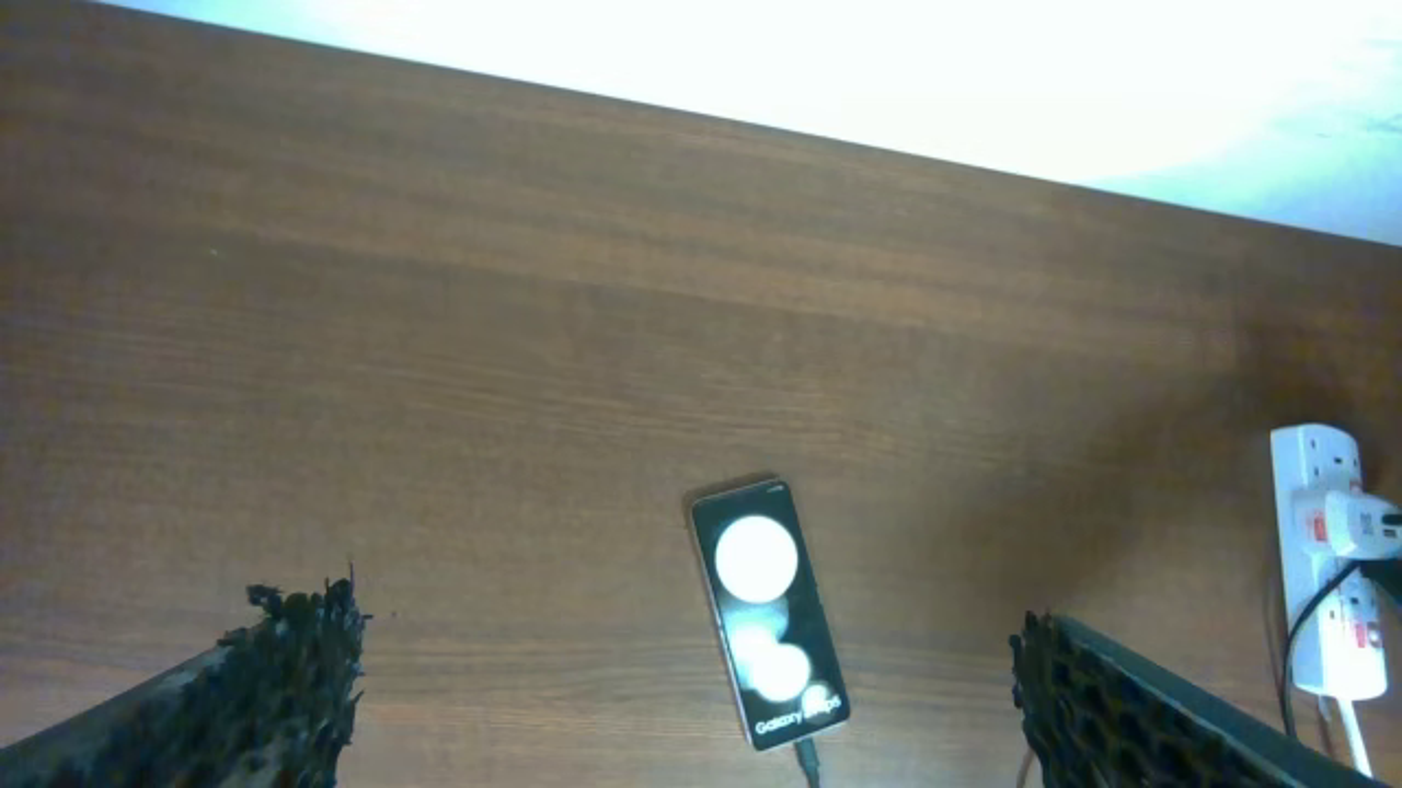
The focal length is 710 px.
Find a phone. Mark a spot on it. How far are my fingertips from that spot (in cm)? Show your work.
Where the fingertips would meet: at (695, 647), depth ≈ 9.5 cm
Phone: at (767, 605), depth ≈ 47.1 cm
Ahead = object depth − fingertip depth = 47.1 − 9.5 = 37.6 cm
Right of the fingertips ≈ 4.4 cm
Down from the fingertips ≈ 10.5 cm
Distance = √(ahead² + right² + down²) = √(37.6² + 4.4² + 10.5²) = 39.3 cm
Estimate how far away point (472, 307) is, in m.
0.48
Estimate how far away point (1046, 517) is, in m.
0.53
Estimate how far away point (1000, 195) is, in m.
0.58
